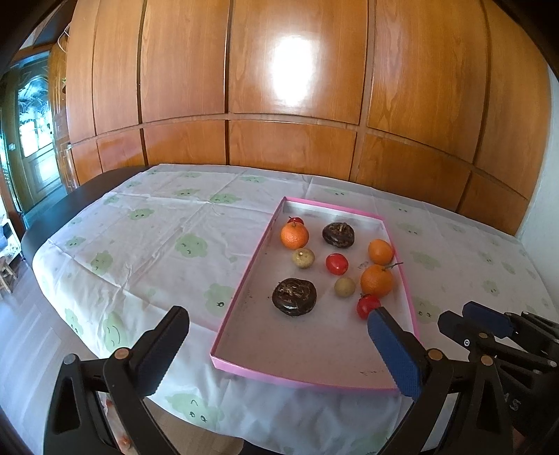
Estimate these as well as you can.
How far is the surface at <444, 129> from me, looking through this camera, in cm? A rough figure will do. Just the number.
39
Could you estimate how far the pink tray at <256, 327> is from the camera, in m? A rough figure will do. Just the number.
0.20
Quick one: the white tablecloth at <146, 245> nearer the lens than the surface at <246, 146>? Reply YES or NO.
YES
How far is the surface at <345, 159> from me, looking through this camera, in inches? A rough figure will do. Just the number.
21
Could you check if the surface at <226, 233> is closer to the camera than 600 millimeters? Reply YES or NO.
YES
